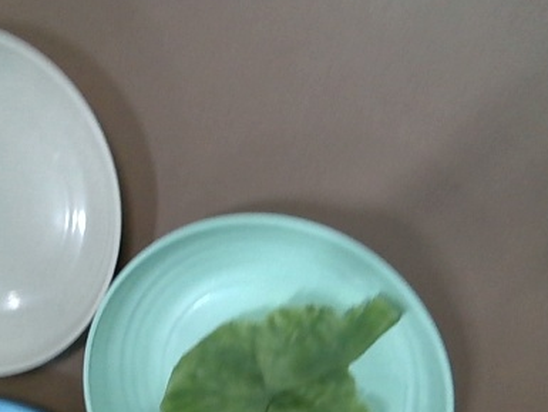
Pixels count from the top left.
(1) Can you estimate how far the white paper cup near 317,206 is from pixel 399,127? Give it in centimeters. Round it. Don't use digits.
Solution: Not in the image.
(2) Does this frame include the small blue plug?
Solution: No.
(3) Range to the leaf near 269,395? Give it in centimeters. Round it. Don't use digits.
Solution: Twenty-eight centimetres.
